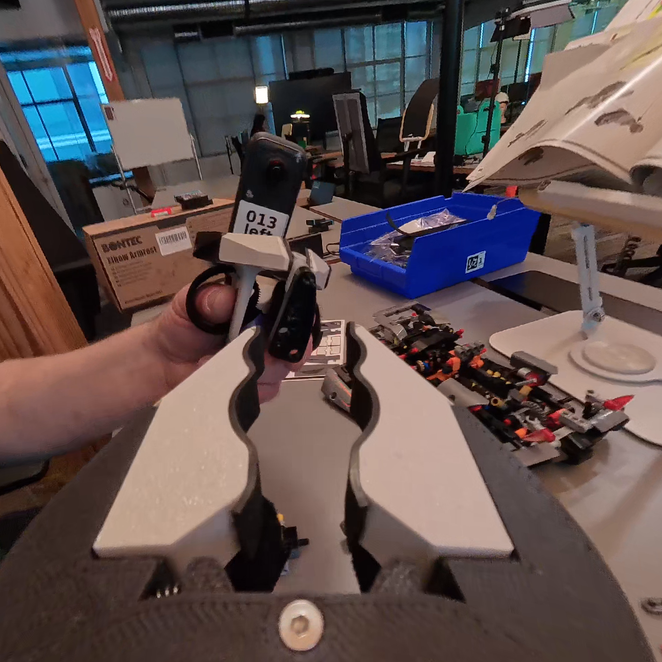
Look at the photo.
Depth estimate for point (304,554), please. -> About 260 millimeters
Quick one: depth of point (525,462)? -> About 285 millimeters
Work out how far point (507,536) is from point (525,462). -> About 258 millimeters
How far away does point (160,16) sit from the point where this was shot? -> About 5154 millimeters
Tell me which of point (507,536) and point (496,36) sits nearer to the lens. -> Point (507,536)
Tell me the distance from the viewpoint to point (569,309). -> About 557 millimeters
